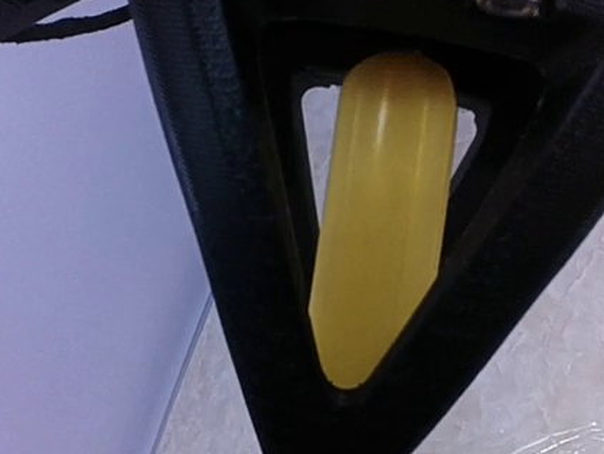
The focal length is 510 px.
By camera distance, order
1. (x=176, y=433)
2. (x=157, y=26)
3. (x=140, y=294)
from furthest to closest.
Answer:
(x=140, y=294)
(x=176, y=433)
(x=157, y=26)

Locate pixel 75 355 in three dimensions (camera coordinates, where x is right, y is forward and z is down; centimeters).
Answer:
(-26.7, 54.8, 15.1)

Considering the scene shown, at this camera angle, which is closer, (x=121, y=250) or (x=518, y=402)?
(x=518, y=402)

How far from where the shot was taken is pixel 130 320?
1.951ft

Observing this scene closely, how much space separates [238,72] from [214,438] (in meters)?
0.53

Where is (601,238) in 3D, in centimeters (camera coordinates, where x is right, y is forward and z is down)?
(21.1, 31.7, 0.8)

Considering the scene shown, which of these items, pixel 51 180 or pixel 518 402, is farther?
pixel 51 180

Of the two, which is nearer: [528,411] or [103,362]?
[528,411]

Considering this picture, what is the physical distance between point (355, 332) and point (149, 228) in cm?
58.3

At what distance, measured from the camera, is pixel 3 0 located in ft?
0.26

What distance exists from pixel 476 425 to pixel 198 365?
14.17 inches

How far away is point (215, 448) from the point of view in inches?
19.64

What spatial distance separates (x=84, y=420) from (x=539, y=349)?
0.51 meters

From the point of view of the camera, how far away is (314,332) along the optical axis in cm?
6.2

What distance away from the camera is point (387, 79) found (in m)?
0.06

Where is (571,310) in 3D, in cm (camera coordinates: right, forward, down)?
(18.4, 31.2, 5.8)

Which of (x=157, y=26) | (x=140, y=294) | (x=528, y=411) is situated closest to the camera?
(x=157, y=26)

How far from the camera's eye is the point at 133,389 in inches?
23.45

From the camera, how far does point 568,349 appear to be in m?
0.30

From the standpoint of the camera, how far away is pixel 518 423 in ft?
0.99

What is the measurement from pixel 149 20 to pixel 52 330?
1.877 feet

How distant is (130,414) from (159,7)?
63.7 centimetres

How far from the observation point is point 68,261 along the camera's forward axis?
21.41 inches
